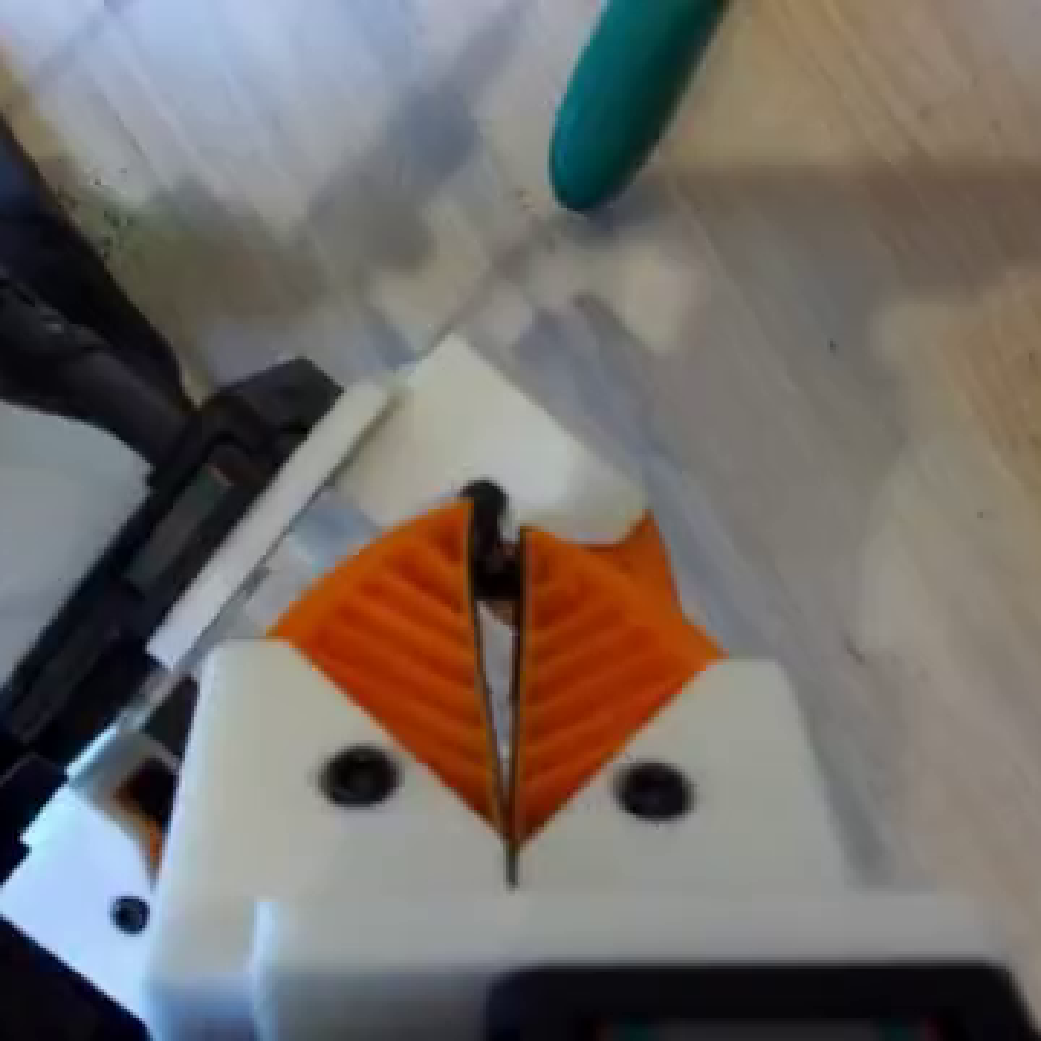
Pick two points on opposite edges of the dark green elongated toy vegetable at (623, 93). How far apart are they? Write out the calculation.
Real span ≈ 3.5 cm
Edges: (572, 68), (673, 118)
Span in the image = √((673 − 572)² + (118 − 68)²) = 113 px
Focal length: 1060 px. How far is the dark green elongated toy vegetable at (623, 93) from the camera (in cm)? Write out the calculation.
Distance from the camera = focal length × real span ÷ span in the image = 1060 × 3.5 ÷ 113 = 32.8 cm
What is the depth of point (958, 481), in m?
0.36
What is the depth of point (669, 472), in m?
0.38
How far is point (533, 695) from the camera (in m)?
0.16
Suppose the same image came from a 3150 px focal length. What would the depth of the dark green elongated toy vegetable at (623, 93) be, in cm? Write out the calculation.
Distance from the camera = focal length × real span ÷ span in the image = 3150 × 3.5 ÷ 113 = 97.6 cm
